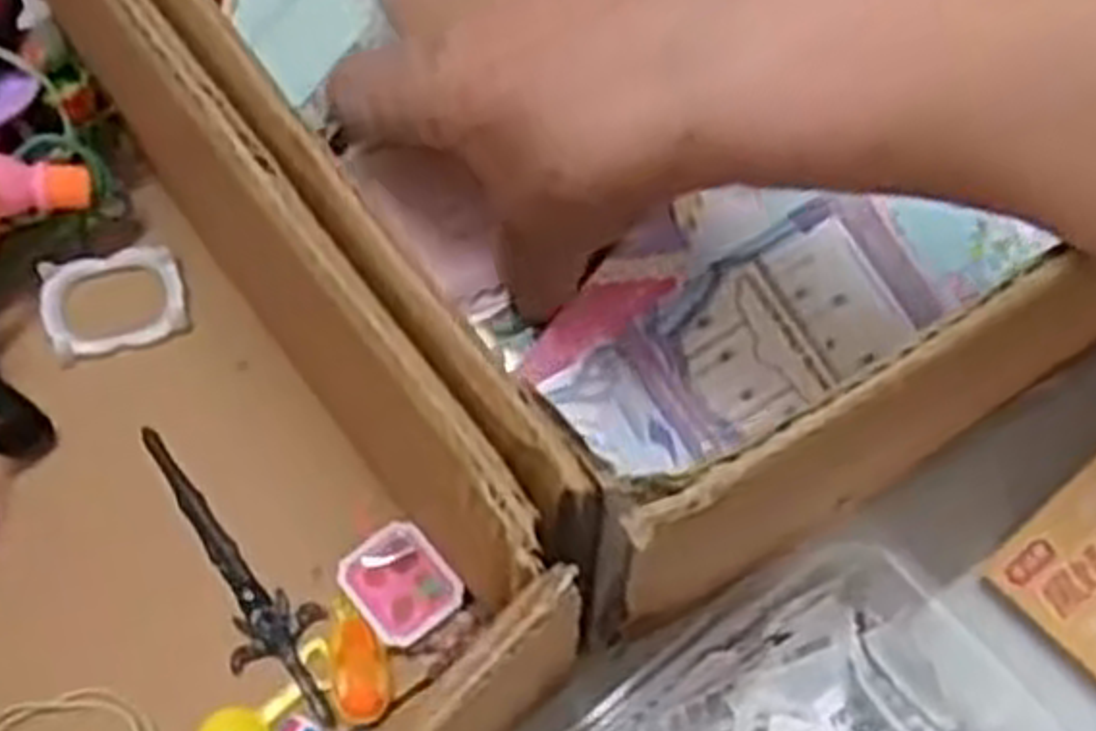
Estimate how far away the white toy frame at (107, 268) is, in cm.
43.5
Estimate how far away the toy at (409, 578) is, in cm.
41.6
